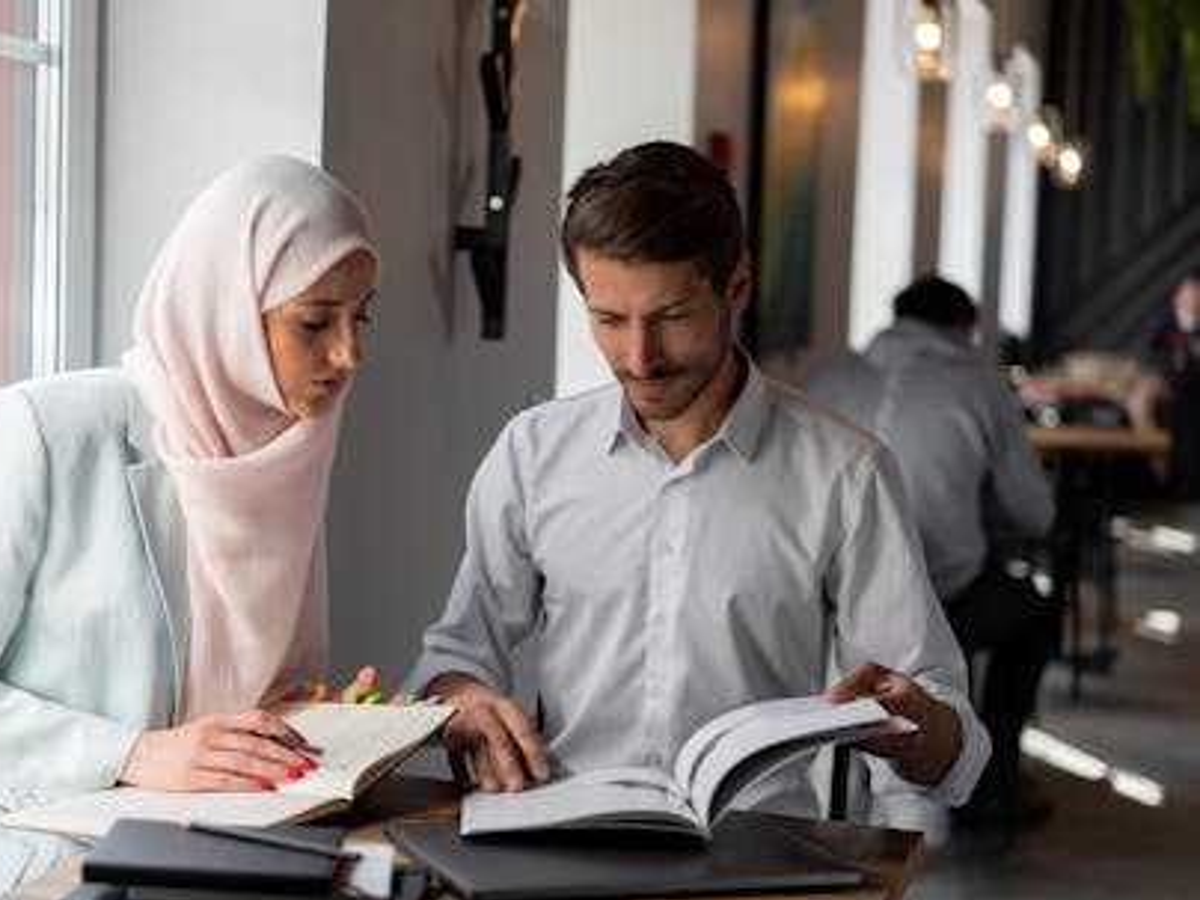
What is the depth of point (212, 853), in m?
1.724
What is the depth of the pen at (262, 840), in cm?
179.5
